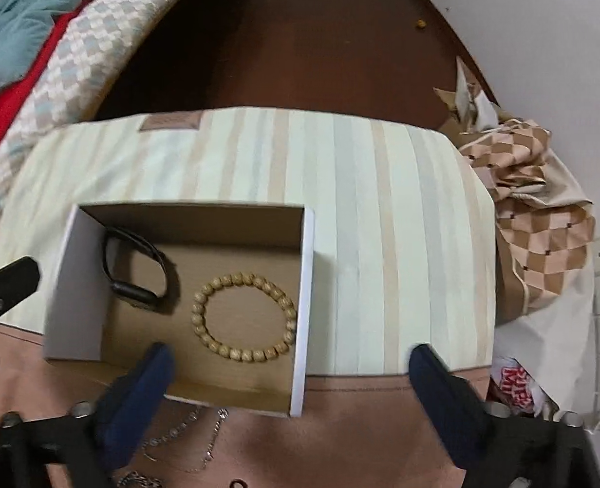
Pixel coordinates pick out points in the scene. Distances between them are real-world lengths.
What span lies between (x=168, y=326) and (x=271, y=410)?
123 mm

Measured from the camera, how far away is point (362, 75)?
96.0 centimetres

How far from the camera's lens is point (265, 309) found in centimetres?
22.4

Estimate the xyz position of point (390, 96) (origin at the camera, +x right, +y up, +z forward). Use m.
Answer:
(0.317, 0.516, 0.923)

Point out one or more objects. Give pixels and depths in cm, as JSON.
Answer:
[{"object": "box", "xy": [306, 291], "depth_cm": 15.8}]

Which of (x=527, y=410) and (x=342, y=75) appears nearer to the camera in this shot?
(x=527, y=410)

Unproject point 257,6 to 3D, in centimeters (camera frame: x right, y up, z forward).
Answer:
(-20.4, 123.2, 118.3)

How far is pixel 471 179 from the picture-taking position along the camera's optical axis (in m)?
0.25

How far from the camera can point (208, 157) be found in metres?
0.27

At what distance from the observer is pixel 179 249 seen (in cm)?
23.9

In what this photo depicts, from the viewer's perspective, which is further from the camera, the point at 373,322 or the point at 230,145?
the point at 230,145

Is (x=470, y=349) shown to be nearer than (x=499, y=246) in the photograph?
Yes

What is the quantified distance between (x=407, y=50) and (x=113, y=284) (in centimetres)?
135.1

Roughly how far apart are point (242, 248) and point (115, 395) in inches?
6.93

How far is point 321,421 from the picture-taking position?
0.637ft

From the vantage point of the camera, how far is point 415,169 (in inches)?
10.37

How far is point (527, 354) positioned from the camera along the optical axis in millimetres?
453

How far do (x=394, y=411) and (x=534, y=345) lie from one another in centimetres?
48.8
